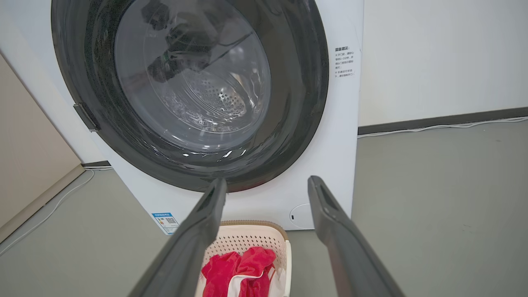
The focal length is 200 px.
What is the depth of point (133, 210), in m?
0.846
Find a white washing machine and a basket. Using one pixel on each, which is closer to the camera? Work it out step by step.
White washing machine: at (211, 83), depth ≈ 41.2 cm
Basket: at (242, 234), depth ≈ 52.1 cm
Depths: 41.2 < 52.1
Closer: white washing machine
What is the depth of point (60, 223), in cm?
88.1
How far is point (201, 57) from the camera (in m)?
0.382
